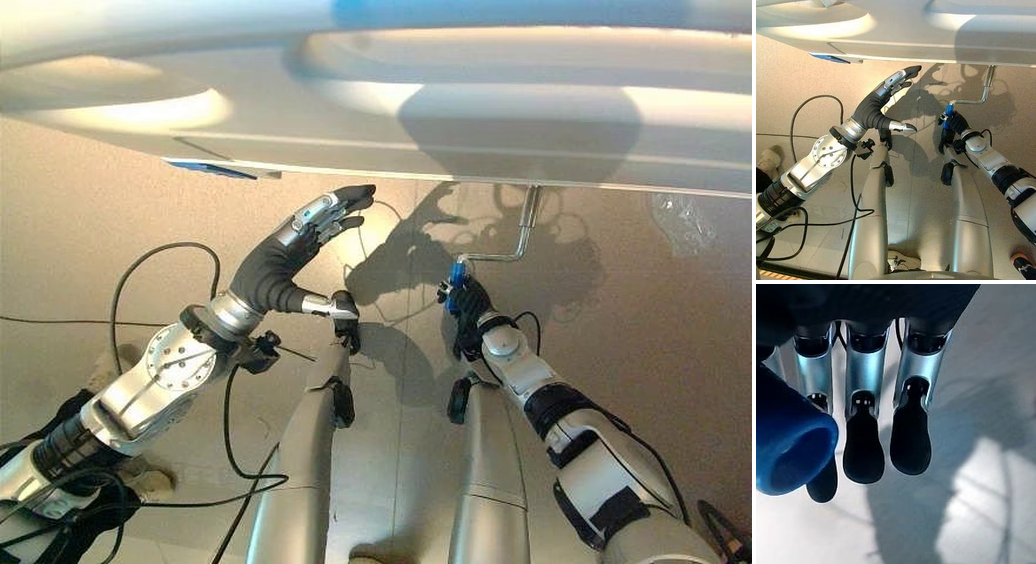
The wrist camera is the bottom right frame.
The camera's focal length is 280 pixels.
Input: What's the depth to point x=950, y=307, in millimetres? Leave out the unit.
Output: 98
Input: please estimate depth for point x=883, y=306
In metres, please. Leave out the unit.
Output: 0.082
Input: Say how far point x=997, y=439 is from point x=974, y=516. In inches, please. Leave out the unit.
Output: 4.9
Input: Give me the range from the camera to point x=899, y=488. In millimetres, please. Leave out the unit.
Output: 489
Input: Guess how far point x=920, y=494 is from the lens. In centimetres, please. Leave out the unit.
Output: 48.3
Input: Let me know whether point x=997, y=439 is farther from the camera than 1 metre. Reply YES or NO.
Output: NO
